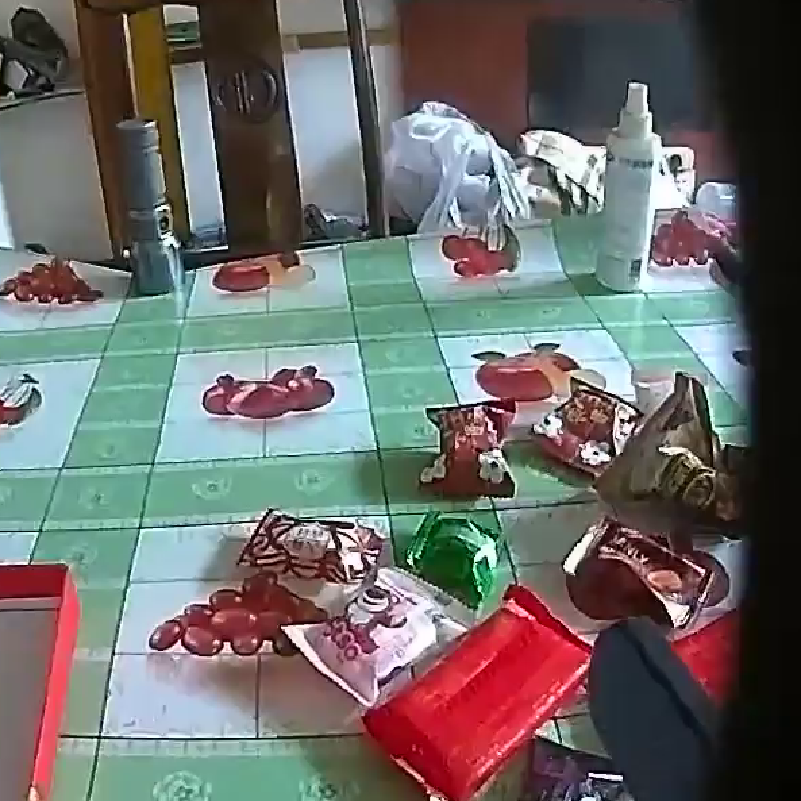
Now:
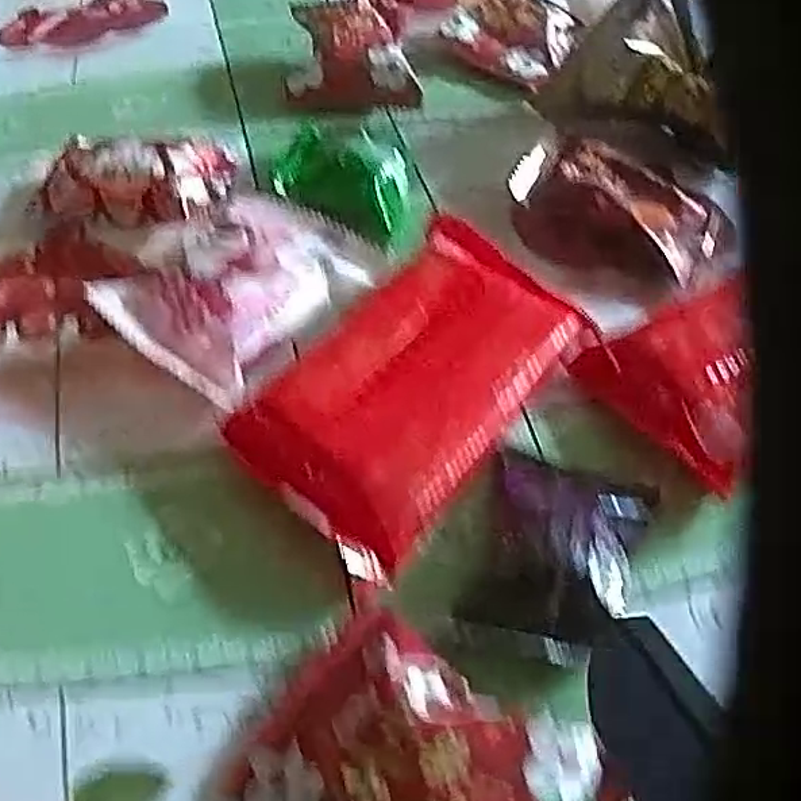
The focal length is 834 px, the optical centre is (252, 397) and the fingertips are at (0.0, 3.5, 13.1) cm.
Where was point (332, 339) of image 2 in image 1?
[436, 668]
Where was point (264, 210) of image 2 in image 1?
[399, 579]
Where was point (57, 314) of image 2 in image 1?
[259, 637]
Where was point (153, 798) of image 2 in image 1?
out of view
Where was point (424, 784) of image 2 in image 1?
out of view
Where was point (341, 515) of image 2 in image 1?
[431, 776]
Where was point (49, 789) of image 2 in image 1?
out of view
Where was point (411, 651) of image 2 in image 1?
out of view
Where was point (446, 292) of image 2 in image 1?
[511, 640]
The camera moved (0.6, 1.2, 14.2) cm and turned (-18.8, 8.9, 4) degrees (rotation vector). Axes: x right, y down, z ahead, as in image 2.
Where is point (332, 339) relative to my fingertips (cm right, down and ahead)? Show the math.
In image 1: (436, 668)
Lens distortion: too large to triangulate
Depth by eye ≈ 21.3 cm
Right of the camera = (x - centre x) · depth / focal length = (332 - 252) · 21.3 / 834 = 2.0 cm
Down from the camera = (y - centre y) · depth / focal length = (339 - 397) · 21.3 / 834 = -1.5 cm
Offset = (right, down, depth) - fingertips = (2.0, -1.5, 21.3) - (0.0, 3.5, 13.1) = (2.0, -5.0, 8.2) cm
Is that point where the fingertips would close? no
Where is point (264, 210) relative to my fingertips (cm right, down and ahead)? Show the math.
In image 1: (399, 579)
Lens distortion: too large to triangulate
Depth by eye ≈ 26.1 cm
Right of the camera = (x - centre x) · depth / focal length = (264 - 252) · 26.1 / 834 = 0.4 cm
Down from the camera = (y - centre y) · depth / focal length = (210 - 397) · 26.1 / 834 = -5.9 cm
Offset = (right, down, depth) - fingertips = (0.4, -5.9, 26.1) - (0.0, 3.5, 13.1) = (0.4, -9.4, 13.0) cm
Is that point where the fingertips would close? no
